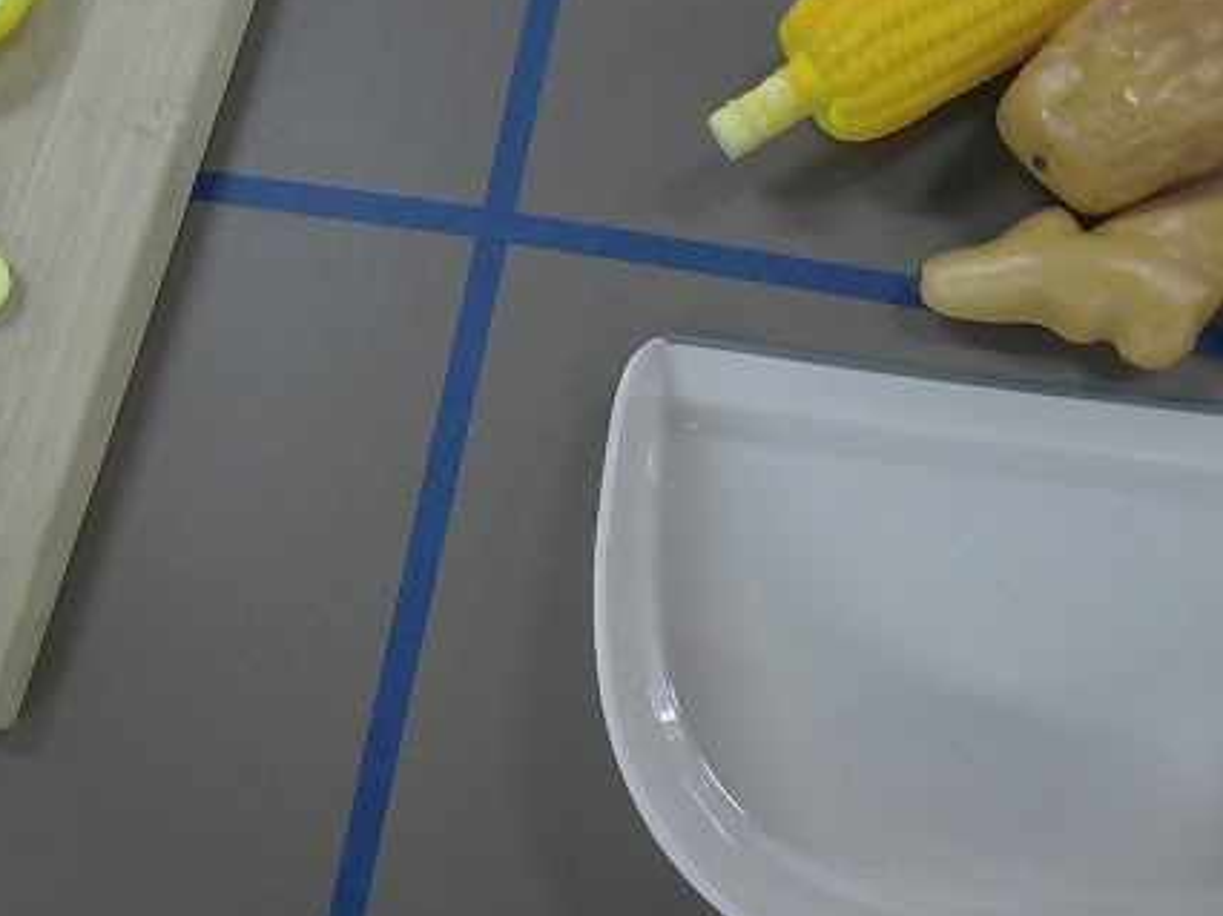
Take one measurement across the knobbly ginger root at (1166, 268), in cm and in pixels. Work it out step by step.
Real size ~ 4.6 cm
Opposite edges: (1163, 196), (1170, 362)
Apparent size = sqrt((1170 - 1163)**2 + (362 - 196)**2) = 166 px
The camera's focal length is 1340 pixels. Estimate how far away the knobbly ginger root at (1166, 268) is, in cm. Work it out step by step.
Distance from the camera = focal length * real size / apparent size = 1340 * 4.6 / 166 = 37.1 cm
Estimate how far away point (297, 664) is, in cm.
40.0
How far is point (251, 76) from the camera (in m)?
0.431
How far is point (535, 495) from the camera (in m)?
0.401
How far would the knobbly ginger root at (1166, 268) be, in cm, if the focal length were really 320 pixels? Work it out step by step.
Distance from the camera = focal length * real size / apparent size = 320 * 4.6 / 166 = 8.9 cm
